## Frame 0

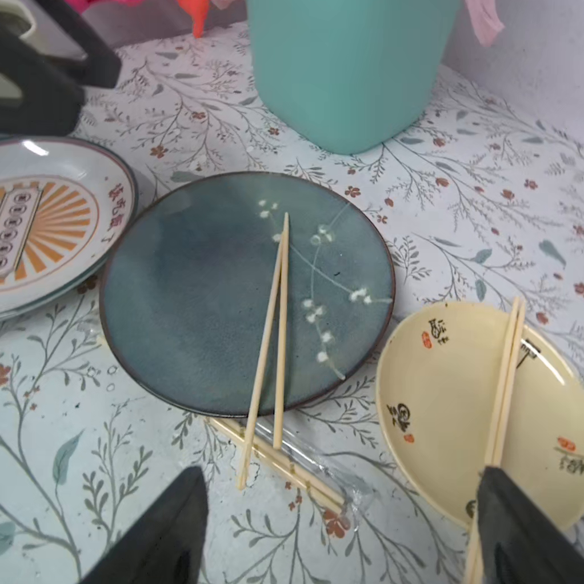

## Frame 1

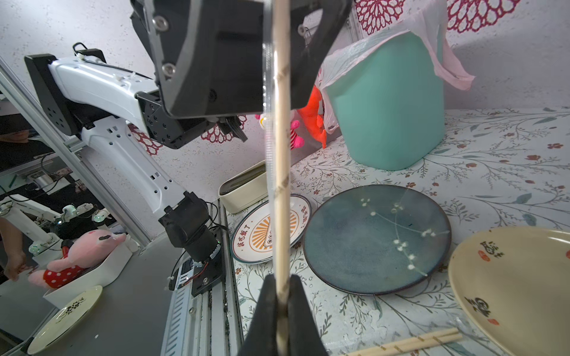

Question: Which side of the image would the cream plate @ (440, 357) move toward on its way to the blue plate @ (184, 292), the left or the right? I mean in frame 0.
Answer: left

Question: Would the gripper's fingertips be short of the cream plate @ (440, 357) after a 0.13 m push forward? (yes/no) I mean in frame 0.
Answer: yes

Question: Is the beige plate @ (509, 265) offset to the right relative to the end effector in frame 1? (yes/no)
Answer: yes

